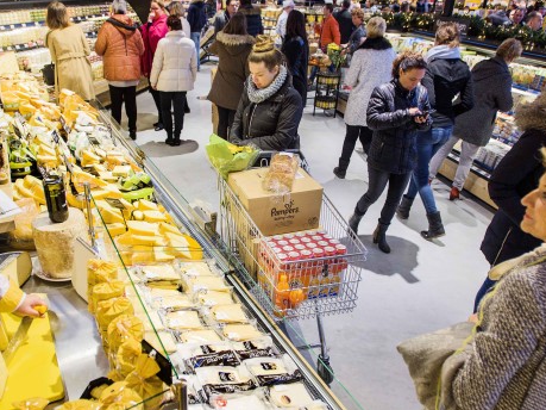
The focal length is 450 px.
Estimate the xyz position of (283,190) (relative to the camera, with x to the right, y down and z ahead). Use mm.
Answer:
(53, -79, 2386)

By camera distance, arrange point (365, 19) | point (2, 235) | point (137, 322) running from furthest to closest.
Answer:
1. point (365, 19)
2. point (2, 235)
3. point (137, 322)

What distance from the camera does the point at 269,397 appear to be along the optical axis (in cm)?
168

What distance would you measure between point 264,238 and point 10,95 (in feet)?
11.2

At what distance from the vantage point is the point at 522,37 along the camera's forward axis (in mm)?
5771

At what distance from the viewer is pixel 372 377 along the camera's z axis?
3036mm

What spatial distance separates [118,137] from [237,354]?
2501mm

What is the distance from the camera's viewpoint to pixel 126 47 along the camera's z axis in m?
6.09

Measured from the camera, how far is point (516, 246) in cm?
275

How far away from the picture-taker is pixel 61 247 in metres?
2.02

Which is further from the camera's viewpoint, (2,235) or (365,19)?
(365,19)

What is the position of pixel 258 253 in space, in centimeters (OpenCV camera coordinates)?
(-8, 24, 230)

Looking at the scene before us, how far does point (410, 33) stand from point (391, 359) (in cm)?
686

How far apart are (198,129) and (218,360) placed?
5993 millimetres

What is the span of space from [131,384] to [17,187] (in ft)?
5.94

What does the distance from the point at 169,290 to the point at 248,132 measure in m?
1.68

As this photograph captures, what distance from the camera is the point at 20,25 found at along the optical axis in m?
6.41

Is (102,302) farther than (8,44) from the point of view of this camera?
No

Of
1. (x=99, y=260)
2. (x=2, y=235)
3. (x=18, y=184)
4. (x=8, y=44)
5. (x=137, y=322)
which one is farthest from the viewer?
(x=8, y=44)

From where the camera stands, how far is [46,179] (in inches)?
83.6

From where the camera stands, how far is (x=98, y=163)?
305 cm

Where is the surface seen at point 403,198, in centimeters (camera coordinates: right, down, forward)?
(141, -8, 501)

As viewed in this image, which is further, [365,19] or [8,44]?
[365,19]
